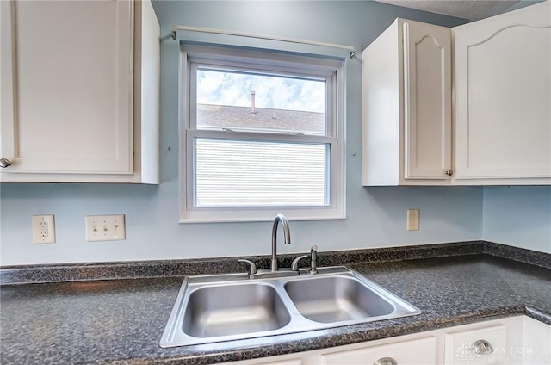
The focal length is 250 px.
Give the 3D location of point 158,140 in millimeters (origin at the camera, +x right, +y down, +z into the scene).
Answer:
(-571, -204, 1201)

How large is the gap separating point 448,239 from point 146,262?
5.76ft

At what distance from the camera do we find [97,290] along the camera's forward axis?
3.33ft

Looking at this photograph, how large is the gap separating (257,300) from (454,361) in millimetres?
749

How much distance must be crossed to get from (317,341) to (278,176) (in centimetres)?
86

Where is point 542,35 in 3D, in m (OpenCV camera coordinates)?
(1.17, -0.65, 1.08)

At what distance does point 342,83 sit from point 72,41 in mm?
1252

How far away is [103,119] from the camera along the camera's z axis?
0.88 metres

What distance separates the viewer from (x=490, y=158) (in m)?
1.19

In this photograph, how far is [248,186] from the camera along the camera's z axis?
1.36 m

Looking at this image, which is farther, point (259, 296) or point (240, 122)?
point (240, 122)

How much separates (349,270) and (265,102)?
3.34 feet

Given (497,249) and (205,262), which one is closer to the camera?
(205,262)

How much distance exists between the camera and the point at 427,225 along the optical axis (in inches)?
60.1

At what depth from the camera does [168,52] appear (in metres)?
1.22

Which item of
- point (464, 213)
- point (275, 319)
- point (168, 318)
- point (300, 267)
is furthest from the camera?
point (464, 213)

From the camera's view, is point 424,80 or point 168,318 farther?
point 424,80

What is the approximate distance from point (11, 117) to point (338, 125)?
1.41 meters

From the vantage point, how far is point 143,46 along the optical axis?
940 millimetres

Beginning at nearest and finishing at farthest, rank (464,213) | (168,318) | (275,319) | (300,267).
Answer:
(168,318) → (275,319) → (300,267) → (464,213)

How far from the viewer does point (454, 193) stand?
157 centimetres

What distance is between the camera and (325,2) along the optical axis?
1385 millimetres

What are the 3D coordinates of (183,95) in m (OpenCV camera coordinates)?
(-0.48, -0.46, 1.29)
